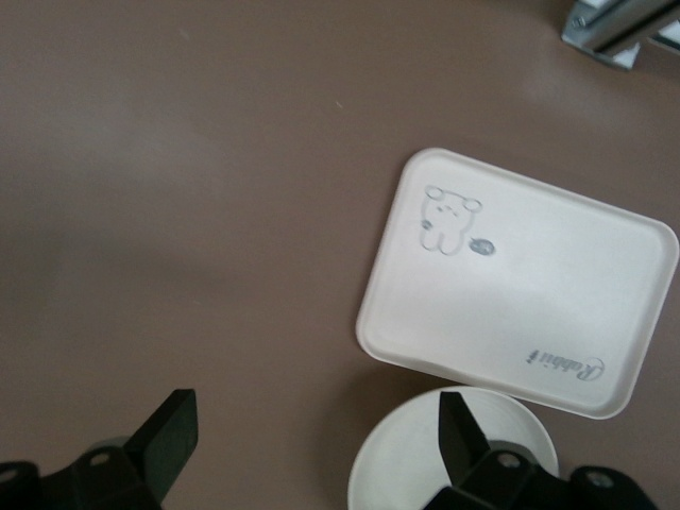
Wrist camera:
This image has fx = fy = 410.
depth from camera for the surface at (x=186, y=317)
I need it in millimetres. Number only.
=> 414
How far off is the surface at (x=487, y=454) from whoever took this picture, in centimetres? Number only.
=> 11.1
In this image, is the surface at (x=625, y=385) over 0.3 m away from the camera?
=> Yes
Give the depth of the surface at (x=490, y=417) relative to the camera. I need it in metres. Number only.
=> 0.435
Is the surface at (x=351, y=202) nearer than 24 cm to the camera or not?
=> No
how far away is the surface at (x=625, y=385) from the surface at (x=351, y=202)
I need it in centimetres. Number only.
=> 36.1
